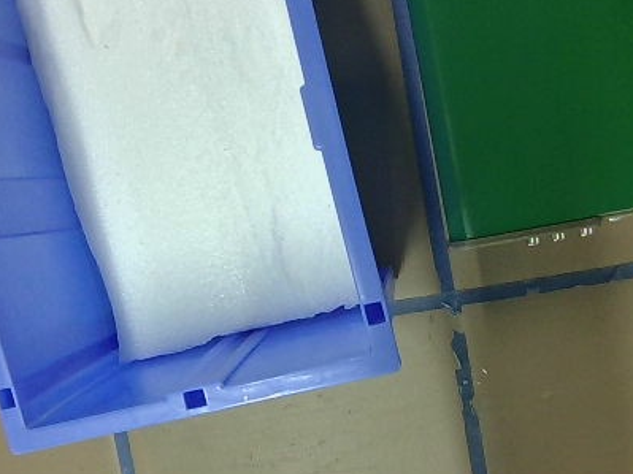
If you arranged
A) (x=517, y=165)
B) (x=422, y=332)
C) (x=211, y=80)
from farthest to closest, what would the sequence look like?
(x=422, y=332), (x=211, y=80), (x=517, y=165)

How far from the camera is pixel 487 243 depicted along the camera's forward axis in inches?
15.59

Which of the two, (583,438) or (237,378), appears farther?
(583,438)

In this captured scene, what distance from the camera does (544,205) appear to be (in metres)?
0.39

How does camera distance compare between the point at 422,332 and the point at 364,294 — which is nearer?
the point at 364,294

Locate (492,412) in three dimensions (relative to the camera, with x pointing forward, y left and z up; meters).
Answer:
(0.476, -0.115, -0.115)

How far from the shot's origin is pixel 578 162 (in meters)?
0.39

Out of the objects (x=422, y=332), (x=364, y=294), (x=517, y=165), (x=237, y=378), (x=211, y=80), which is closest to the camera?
(x=364, y=294)

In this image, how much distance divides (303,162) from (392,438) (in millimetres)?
193

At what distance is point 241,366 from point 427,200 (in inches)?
6.61

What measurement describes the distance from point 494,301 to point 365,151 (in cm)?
12.7

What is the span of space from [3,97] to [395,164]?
0.770 feet

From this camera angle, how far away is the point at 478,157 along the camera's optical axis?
0.39 metres

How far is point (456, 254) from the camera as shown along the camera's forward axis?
471mm

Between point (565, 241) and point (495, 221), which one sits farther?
point (565, 241)

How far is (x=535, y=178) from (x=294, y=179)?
0.462ft

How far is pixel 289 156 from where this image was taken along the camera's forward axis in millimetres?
446

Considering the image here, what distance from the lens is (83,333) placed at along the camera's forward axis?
0.44m

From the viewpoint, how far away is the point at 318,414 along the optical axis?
490 millimetres

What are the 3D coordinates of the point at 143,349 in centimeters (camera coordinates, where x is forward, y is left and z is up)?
(46.2, 10.9, -7.1)

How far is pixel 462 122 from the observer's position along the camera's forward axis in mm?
393

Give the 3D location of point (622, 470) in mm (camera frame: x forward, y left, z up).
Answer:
(468, -199, -152)

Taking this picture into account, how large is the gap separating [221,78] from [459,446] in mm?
280
